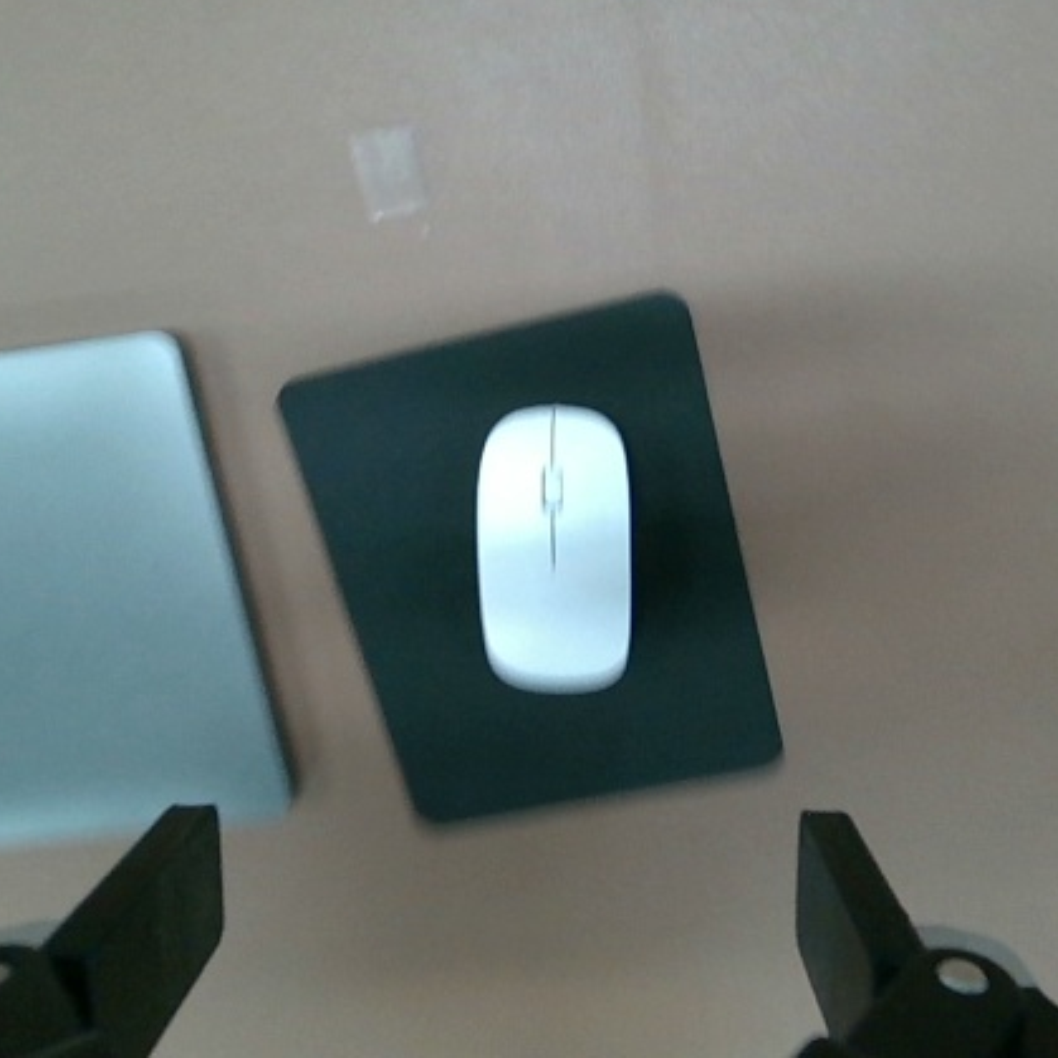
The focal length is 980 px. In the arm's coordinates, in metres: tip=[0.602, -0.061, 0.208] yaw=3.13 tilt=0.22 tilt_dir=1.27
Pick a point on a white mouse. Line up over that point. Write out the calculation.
White mouse: at (551, 478)
Where the gripper would land: (581, 460)
Gap right in the picture ≈ -0.011 m
Gap up in the picture ≈ -0.006 m
Picture right, in the arm's axes = (cos(yaw), sin(yaw)) = (cos(3.13), sin(3.13)) = (-1.000, 0.012)
Picture up, in the arm's axes = (-sin(yaw), cos(yaw)) = (-0.012, -1.000)
Move = gap right × picture right + gap up × picture up = -0.011 × (-1.000, 0.012) + (-0.006) × (-0.012, -1.000) = (0.011, 0.006) m
Goal = tip + move = (0.602, -0.061) + (0.011, 0.006) = (0.613, -0.055) m
Distance to move = √(0.011² + 0.006²) = 0.013 m
Lined up already (within 0.02 m)? 0.013 < 0.02, so yes
